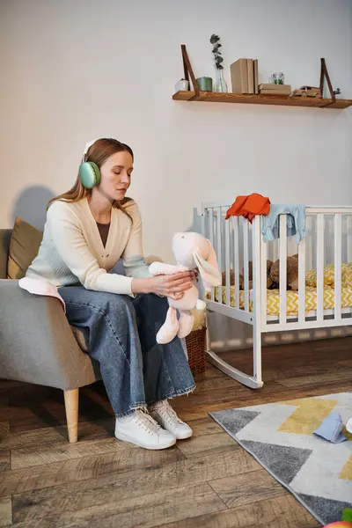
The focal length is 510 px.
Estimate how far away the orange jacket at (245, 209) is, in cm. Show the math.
Endpoints: (227, 210), (270, 210)
Physical span ≈ 18.8 cm
Span in pixels = 270 - 227 = 43 px
Distance from the camera = focal length × physical span / span in pixels = 510 × 18.8 / 43 = 223.0 cm
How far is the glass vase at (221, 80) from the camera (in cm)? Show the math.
Endpoints: (221, 68), (221, 93)
Physical span ≈ 14.2 cm
Span in pixels = 93 - 68 = 25 px
Distance from the camera = focal length × physical span / span in pixels = 510 × 14.2 / 25 = 289.7 cm
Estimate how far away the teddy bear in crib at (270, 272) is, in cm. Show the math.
Endpoints: (222, 273), (298, 273)
Physical span ≈ 39.5 cm
Span in pixels = 298 - 222 = 76 px
Distance from the camera = focal length × physical span / span in pixels = 510 × 39.5 / 76 = 265.1 cm
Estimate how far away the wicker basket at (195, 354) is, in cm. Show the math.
Endpoints: (195, 330), (195, 376)
Physical span ≈ 23.3 cm
Span in pixels = 376 - 330 = 46 px
Distance from the camera = focal length × physical span / span in pixels = 510 × 23.3 / 46 = 258.3 cm
